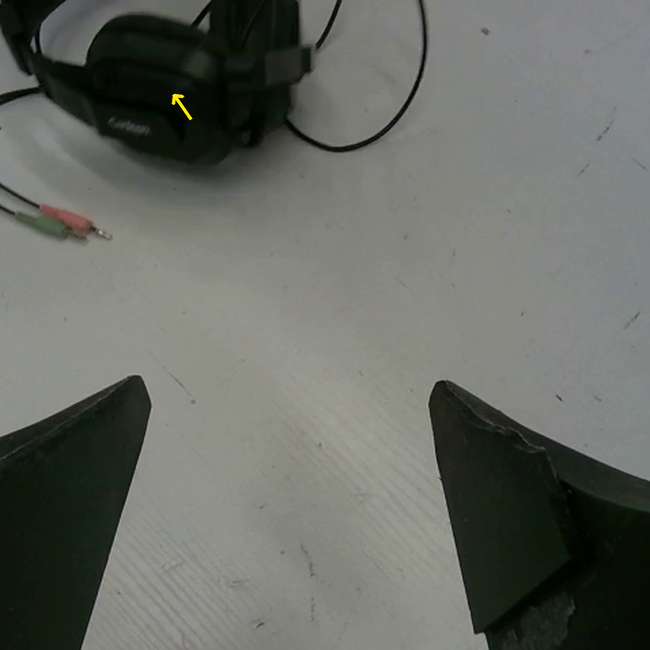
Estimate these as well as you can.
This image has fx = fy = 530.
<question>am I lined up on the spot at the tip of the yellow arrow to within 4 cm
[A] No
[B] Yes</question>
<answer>A</answer>
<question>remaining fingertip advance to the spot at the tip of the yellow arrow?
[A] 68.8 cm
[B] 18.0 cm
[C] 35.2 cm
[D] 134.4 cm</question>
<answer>B</answer>
